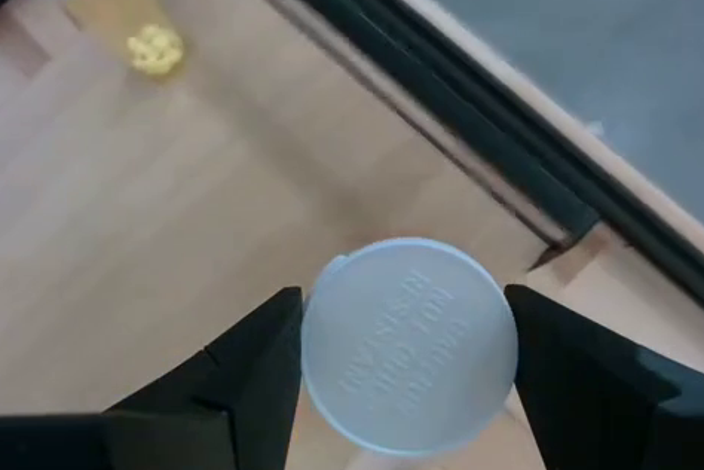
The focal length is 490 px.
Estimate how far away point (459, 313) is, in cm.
10.0
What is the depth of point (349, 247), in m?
0.176
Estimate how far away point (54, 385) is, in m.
0.174
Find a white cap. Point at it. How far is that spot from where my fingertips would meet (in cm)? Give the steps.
Where the fingertips would meet: at (415, 311), depth ≈ 10.9 cm
White cap: at (410, 335), depth ≈ 10.1 cm
Ahead = object depth − fingertip depth = 10.1 − 10.9 = -0.8 cm
Right of the fingertips ≈ -0.2 cm
Down from the fingertips ≈ 0.4 cm
Total distance = √(ahead² + right² + down²) = √((-0.8)² + (-0.2)² + 0.4²) = 0.9 cm
